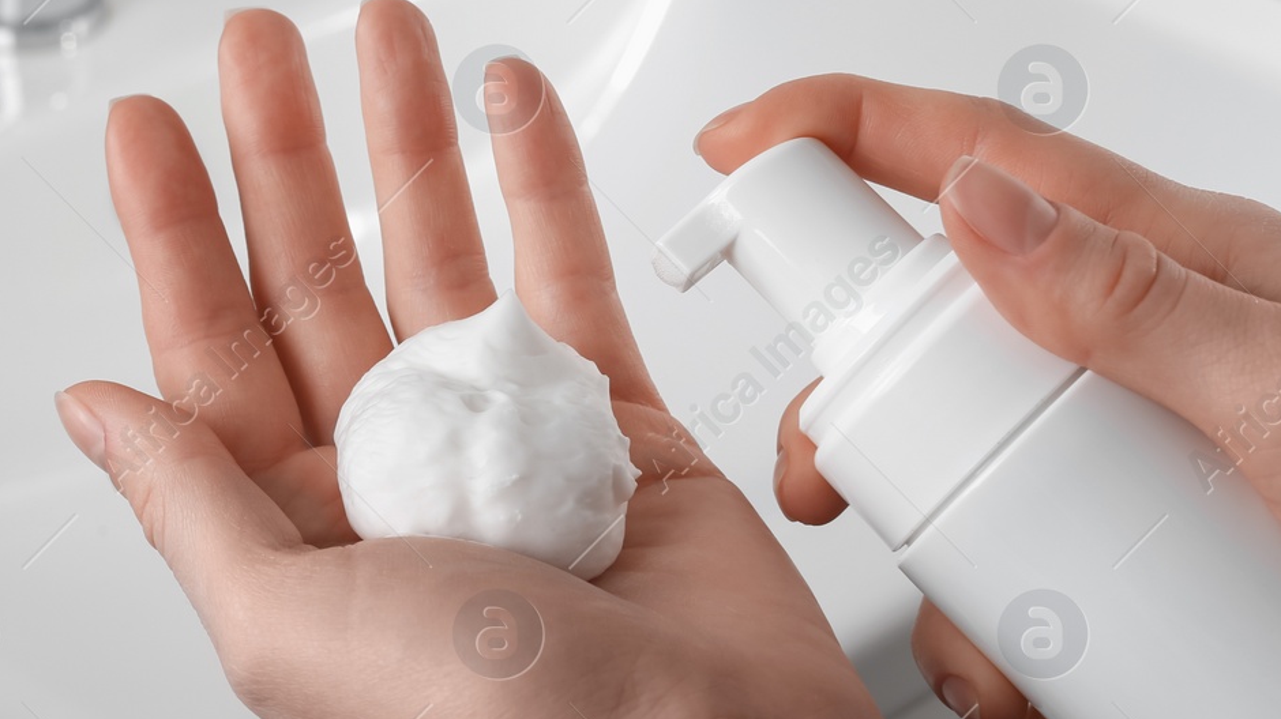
Edge to edge, the bottle pump nozzle spans 1.2 inches.
